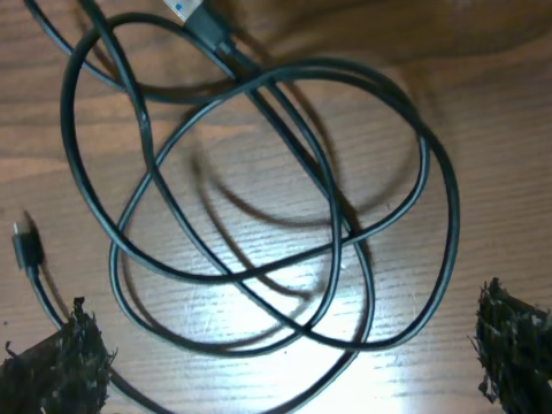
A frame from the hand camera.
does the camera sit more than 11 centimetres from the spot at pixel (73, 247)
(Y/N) Y
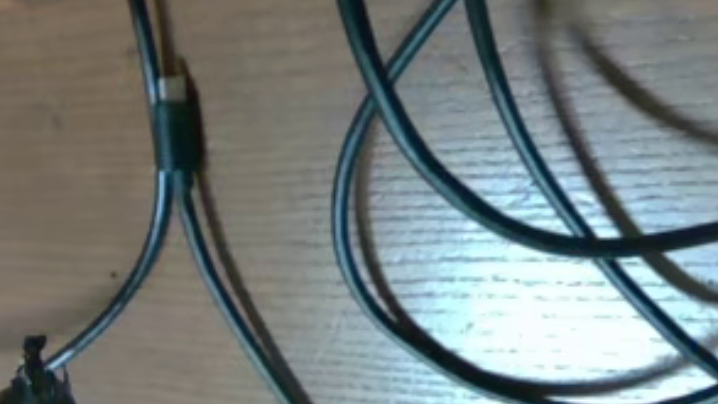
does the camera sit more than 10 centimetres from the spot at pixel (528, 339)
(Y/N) Y
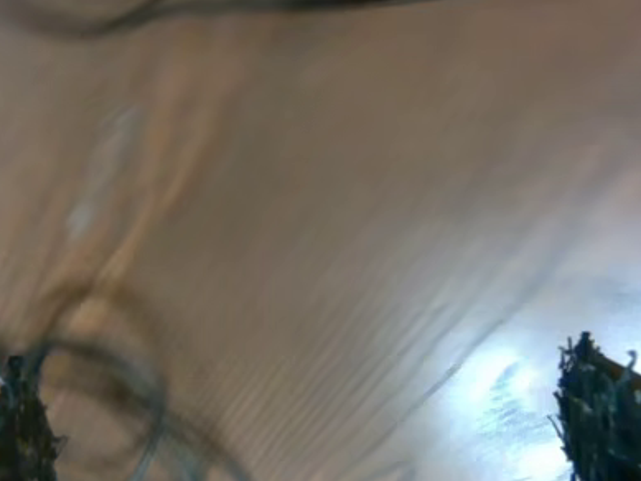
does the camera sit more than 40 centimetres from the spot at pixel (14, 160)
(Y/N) N
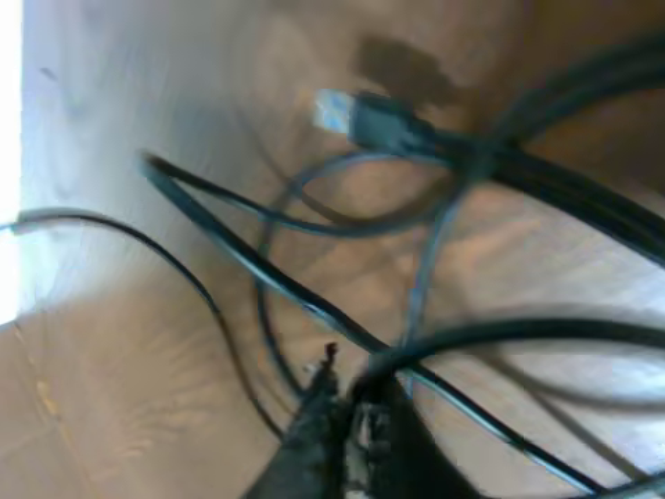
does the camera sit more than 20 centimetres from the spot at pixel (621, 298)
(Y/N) N
